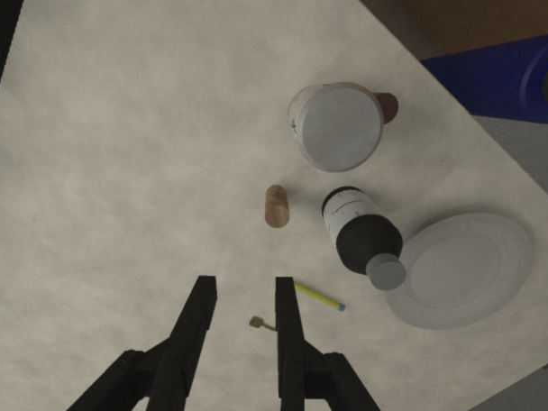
Query: Euclidean distance, fingertips → the can at (336,125)? Give it in centimetres.
Result: 13.3 centimeters
Query: Robot, how far forward along the approach axis is the plate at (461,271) from your fingertips? Give it in centimetres.
Result: 21.4 centimeters
Query: Is the pen at a distance of less than 20 centimeters from the tips of the gripper fingers? True or false?
Result: false
